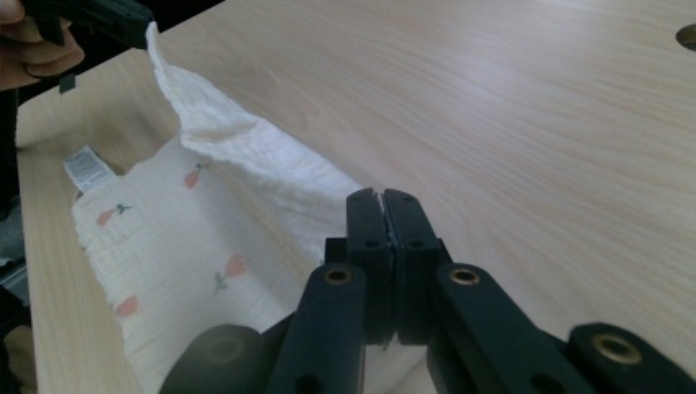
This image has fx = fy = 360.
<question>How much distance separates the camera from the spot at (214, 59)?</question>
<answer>around 43 centimeters</answer>
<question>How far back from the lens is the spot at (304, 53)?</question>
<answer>around 39 centimeters</answer>
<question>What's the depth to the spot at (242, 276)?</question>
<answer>around 23 centimeters</answer>
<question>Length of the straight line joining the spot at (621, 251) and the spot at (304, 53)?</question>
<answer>around 34 centimeters</answer>
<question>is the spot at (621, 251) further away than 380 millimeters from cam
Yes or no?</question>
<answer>no</answer>
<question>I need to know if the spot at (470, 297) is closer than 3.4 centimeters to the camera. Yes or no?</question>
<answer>no</answer>
